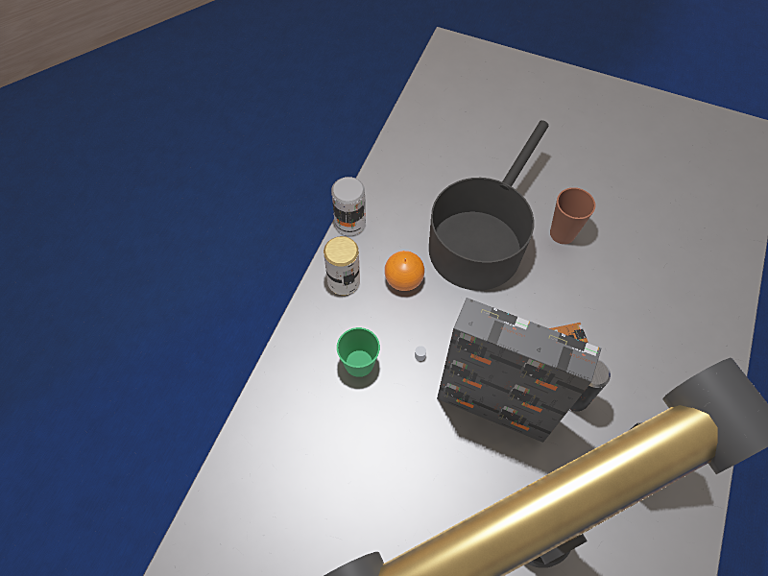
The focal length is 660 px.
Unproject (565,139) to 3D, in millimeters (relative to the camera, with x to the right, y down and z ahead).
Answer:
(421, -343, 1534)

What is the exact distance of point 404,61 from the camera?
2939 mm

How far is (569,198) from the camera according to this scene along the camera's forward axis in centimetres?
135.2

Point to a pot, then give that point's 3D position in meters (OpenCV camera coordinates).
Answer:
[483, 227], at (0.211, -0.130, 1.410)

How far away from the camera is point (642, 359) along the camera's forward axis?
127.2 cm

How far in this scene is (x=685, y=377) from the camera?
125.5 cm

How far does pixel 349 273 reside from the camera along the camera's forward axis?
1259mm

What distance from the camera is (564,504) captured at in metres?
0.59

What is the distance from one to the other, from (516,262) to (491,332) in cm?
37.3

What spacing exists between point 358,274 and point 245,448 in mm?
389

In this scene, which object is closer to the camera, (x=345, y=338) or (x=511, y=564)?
(x=511, y=564)

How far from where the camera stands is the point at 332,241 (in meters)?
1.25

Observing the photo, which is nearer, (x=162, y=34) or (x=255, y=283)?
(x=255, y=283)

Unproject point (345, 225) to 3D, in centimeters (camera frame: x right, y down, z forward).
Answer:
(-8.0, -12.9, 136.3)

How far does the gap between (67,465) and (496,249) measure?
154.5 centimetres

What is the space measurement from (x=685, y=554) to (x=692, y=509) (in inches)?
3.05

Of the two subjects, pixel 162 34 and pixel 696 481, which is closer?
pixel 696 481

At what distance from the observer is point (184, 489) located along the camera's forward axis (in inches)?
80.52
